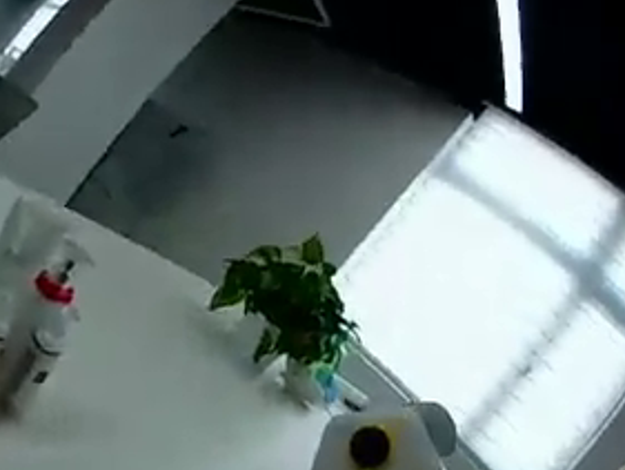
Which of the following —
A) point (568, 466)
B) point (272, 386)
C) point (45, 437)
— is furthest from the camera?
point (568, 466)

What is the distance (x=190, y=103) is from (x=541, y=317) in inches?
115.95

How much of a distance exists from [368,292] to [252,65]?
207.9 centimetres

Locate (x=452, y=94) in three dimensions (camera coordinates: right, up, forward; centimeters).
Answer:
(95.2, 98.3, 301.1)

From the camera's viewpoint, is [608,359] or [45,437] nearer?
[45,437]

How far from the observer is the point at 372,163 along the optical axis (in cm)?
298.3

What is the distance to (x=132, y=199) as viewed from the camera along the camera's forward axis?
3.412 m

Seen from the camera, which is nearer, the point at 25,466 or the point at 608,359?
the point at 25,466

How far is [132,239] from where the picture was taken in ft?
10.770

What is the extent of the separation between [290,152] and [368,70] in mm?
865

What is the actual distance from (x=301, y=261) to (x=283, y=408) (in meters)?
0.410

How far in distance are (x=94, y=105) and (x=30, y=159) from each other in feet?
1.786

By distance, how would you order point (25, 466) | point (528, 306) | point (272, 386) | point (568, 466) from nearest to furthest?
point (25, 466)
point (272, 386)
point (568, 466)
point (528, 306)

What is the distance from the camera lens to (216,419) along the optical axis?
72.3 cm

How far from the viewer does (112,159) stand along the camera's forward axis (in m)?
3.585

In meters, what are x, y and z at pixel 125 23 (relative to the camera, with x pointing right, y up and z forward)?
(-1.119, 1.430, 2.653)

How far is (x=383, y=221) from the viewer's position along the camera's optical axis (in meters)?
2.816

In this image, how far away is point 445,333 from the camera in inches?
98.06

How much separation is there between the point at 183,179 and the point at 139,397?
2.906 m

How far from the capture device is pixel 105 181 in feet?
11.553

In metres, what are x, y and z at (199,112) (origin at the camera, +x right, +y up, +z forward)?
(-0.852, 0.990, 3.547)

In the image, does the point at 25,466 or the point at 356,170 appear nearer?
the point at 25,466

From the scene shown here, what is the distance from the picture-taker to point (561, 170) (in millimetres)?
2617
